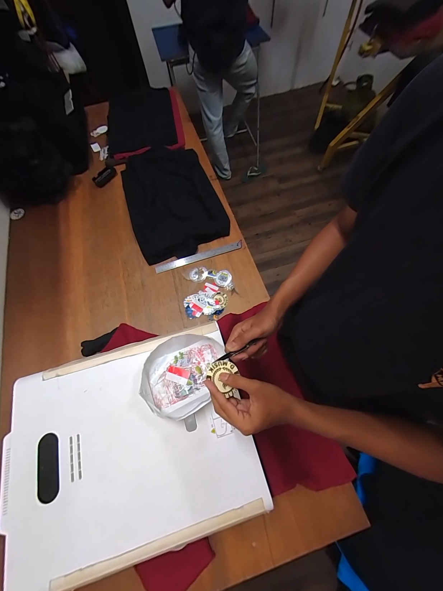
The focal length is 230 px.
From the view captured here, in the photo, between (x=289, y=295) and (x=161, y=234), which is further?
(x=161, y=234)

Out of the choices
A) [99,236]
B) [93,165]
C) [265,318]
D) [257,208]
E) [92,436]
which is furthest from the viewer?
[257,208]

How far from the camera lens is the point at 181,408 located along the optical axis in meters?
0.497

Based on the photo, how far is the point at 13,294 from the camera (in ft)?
2.608

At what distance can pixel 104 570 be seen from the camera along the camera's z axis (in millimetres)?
415

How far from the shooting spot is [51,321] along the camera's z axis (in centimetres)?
77.5

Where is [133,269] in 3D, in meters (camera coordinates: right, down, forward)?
(-0.324, -0.095, 0.842)

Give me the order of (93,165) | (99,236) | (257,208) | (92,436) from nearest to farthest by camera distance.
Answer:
1. (92,436)
2. (99,236)
3. (93,165)
4. (257,208)

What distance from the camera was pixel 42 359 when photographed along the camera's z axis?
2.395 ft

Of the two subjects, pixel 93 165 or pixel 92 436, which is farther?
pixel 93 165

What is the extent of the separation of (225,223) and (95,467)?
0.831 m

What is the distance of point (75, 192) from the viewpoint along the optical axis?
996 mm

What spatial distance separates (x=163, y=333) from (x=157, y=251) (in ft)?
0.998

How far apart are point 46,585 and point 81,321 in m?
0.594

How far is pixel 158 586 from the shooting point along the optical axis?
20.46 inches

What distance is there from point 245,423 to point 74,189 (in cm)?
115.9

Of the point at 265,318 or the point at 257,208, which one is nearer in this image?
the point at 265,318

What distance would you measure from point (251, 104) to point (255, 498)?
2.689 m

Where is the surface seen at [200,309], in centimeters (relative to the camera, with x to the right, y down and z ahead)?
(-7.2, 4.8, 77.3)

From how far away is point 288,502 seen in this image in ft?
1.928

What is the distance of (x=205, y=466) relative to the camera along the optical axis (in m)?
0.473

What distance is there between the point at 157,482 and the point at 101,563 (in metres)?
0.146

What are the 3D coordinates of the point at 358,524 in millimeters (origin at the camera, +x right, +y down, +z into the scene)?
(324, 542, 540)
